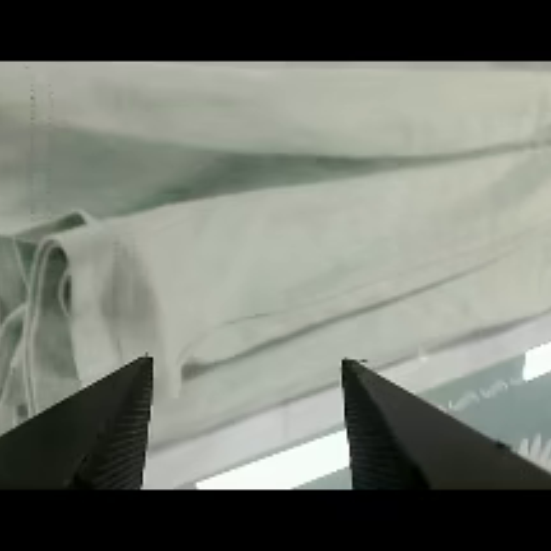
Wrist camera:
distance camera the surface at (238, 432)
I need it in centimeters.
~29 cm.
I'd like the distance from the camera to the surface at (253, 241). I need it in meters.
~0.28 m.
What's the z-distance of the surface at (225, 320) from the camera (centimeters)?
~28 cm.
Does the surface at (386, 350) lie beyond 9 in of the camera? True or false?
True.
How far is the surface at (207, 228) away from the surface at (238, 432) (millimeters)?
~100 mm.
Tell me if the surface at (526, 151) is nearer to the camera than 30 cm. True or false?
False.
